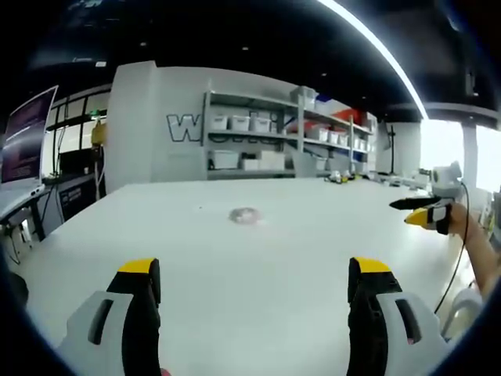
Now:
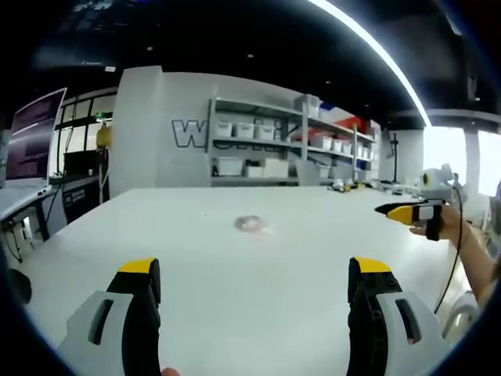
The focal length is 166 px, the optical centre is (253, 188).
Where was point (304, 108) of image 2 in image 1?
[299, 100]
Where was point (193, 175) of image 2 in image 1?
[189, 169]
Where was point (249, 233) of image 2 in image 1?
[245, 227]
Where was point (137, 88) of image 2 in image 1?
[131, 84]
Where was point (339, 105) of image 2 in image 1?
[335, 97]
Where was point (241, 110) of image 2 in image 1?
[236, 103]
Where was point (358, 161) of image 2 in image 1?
[354, 153]
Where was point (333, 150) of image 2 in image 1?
[330, 141]
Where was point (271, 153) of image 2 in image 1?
[267, 145]
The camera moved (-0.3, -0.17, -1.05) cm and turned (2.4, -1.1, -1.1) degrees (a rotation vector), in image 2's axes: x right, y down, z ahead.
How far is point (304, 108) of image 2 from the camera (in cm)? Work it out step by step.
Same point in image 1: (299, 100)
Lens distortion: too large to triangulate
Depth ≈ 257.3 cm
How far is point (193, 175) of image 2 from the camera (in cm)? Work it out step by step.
Same point in image 1: (189, 169)
Lens distortion: small
Without the rotation = (189, 169) rotated by (-2.4, 1.1, 1.1) degrees = (193, 175)
Shift in x = 193 - 193 = 0 px, too small to triangulate
Depth ≈ 129.6 cm
